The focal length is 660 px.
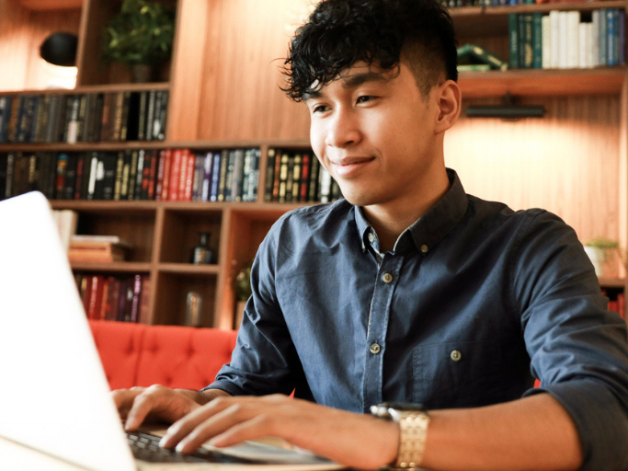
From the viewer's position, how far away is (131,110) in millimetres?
3259

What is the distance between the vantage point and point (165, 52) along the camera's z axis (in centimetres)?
339

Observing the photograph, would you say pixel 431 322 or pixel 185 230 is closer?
pixel 431 322

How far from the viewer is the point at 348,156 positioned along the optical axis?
1068mm

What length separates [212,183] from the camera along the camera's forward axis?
3105 mm

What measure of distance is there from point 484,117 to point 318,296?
205 cm

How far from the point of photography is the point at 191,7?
131 inches

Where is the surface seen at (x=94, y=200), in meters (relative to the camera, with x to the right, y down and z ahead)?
(-1.08, -0.17, 3.26)

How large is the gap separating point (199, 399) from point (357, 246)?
0.39 metres

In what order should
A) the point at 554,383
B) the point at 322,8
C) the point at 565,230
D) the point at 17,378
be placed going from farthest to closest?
the point at 322,8, the point at 565,230, the point at 554,383, the point at 17,378

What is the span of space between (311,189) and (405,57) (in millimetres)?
1863

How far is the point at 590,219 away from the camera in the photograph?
2.84 metres

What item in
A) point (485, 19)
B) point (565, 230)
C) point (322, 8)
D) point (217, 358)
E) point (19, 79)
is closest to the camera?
point (565, 230)

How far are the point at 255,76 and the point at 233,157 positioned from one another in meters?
0.56

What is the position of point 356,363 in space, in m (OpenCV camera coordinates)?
(0.07, 0.21, 1.07)

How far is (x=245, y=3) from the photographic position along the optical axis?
138 inches

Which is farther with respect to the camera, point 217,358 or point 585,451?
point 217,358

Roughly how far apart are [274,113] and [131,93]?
27.9 inches

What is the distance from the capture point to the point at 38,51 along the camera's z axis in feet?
12.4

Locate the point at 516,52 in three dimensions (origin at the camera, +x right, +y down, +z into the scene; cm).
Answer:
(85, -77, 275)

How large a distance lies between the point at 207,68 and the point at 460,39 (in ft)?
4.32

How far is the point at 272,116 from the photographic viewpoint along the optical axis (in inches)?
132

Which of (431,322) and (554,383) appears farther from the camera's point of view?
(431,322)
